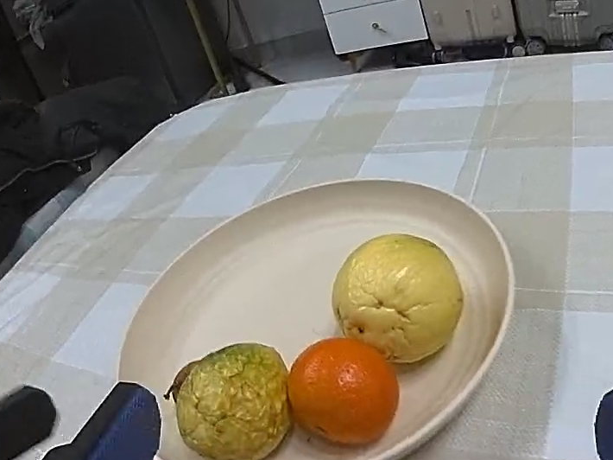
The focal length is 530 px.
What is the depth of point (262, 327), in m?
0.293
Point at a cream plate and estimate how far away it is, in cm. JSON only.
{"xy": [250, 271], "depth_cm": 33.3}
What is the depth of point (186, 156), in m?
0.534
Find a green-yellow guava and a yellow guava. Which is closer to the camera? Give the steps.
Green-yellow guava: at (233, 405), depth ≈ 19.7 cm
Yellow guava: at (397, 297), depth ≈ 21.9 cm
Comparison: 19.7 < 21.9
Closer: green-yellow guava
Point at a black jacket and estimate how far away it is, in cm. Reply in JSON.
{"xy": [9, 167], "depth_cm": 71.9}
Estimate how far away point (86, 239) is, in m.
0.463
